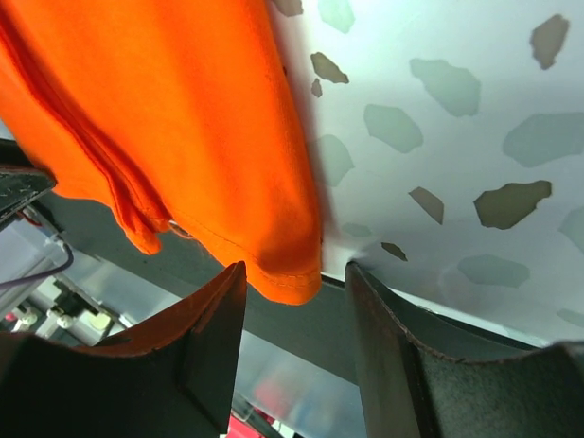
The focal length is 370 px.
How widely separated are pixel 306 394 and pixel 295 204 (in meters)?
0.274

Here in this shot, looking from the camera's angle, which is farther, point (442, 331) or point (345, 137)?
point (345, 137)

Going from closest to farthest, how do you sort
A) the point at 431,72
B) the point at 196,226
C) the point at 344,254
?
the point at 431,72, the point at 344,254, the point at 196,226

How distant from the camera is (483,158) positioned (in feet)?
0.272

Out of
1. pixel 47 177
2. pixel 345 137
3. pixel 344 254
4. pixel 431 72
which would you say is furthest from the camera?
pixel 47 177

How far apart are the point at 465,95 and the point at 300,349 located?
0.707 ft

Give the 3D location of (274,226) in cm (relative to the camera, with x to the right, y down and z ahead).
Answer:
(-0.6, 0.3, 13.5)

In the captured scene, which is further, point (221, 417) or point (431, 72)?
point (221, 417)

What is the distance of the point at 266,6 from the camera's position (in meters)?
0.085

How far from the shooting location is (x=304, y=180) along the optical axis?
11.6cm

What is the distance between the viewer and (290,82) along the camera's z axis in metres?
0.098

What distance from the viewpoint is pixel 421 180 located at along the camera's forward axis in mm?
97

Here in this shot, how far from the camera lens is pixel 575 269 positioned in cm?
9.1

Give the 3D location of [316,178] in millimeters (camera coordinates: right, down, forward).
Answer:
(8, -13, 120)

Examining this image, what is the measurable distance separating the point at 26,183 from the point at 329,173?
20.4 centimetres

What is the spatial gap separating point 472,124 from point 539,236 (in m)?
0.035

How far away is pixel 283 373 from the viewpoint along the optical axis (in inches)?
12.99

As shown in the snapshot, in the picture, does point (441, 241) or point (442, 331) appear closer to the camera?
point (442, 331)

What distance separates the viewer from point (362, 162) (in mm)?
105

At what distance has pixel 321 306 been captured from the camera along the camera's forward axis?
0.187 m

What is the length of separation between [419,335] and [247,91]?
0.235 feet

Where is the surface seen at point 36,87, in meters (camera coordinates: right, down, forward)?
(-0.099, -0.051, 0.145)

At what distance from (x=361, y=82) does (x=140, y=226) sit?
0.452ft
